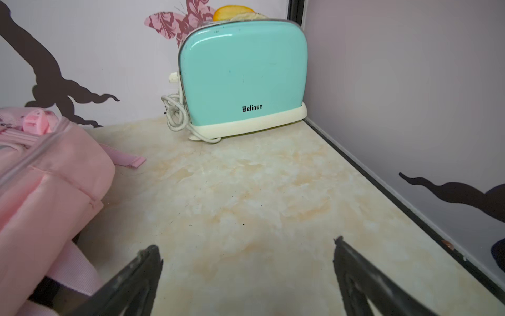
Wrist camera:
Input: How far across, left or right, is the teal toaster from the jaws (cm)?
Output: left: 0.9cm
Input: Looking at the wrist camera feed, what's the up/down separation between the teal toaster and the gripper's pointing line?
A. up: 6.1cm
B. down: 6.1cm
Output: A.
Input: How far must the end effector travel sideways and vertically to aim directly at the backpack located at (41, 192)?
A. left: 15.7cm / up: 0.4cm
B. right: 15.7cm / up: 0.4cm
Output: A.
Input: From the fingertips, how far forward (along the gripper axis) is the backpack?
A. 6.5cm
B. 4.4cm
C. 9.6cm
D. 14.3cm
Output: B.
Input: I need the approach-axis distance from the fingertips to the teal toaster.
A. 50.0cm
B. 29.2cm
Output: B.
